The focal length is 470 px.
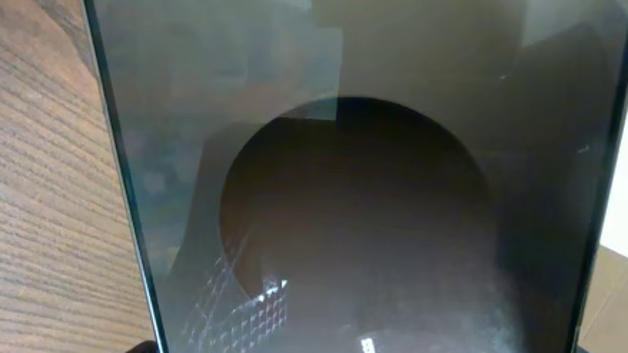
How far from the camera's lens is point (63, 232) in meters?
0.196

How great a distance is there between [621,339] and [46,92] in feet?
3.216

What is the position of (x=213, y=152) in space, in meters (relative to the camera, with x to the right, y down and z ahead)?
(-0.015, -0.004, 0.074)

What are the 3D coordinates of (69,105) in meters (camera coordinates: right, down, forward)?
(-0.086, -0.025, 0.177)

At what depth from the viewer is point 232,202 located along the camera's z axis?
7.6 centimetres

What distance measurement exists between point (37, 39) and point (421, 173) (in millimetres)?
146

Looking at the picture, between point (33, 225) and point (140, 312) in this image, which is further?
point (140, 312)

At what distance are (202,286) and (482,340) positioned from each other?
50mm

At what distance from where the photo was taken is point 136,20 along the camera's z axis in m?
0.069

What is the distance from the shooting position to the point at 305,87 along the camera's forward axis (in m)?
0.069

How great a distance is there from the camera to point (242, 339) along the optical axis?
3.31 inches

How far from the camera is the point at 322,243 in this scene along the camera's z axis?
7.6cm

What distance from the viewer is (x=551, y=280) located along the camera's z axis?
71mm

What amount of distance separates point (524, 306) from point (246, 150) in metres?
0.052

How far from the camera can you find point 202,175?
75mm

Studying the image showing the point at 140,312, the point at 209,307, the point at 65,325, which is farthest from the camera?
the point at 140,312

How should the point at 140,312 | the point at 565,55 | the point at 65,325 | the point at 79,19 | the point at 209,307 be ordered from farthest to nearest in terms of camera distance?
the point at 140,312
the point at 65,325
the point at 79,19
the point at 209,307
the point at 565,55

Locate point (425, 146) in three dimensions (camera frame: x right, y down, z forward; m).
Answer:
(0.017, -0.004, 0.068)

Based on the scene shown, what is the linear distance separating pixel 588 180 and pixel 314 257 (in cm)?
4.4

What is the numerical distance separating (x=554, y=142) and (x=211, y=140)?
5.1 cm

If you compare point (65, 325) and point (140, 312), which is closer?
point (65, 325)

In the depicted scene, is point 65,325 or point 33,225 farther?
point 65,325

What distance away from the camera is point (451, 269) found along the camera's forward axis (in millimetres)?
74
